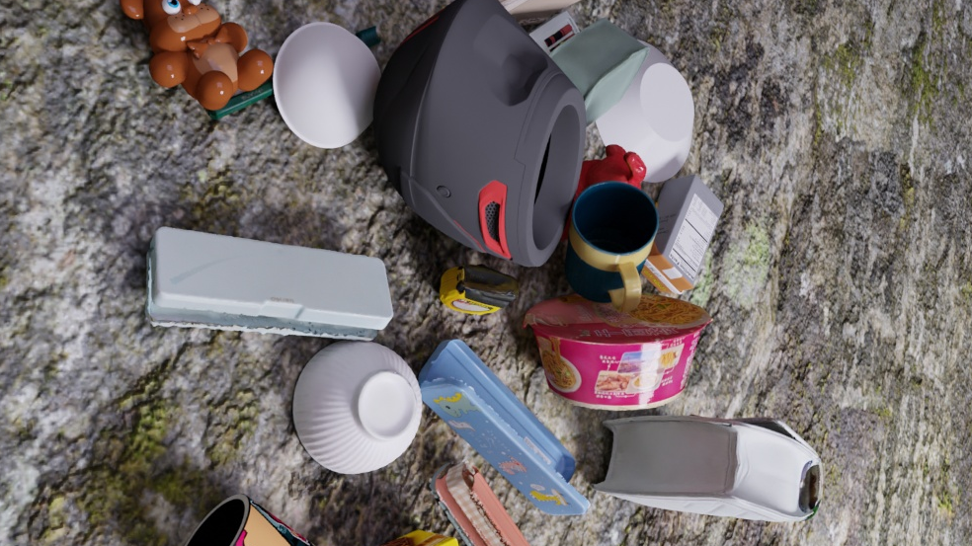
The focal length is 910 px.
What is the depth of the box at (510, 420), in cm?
87.1
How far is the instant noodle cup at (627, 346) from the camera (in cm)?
90.5
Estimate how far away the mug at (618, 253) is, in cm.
89.3
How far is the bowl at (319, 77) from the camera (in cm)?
79.4
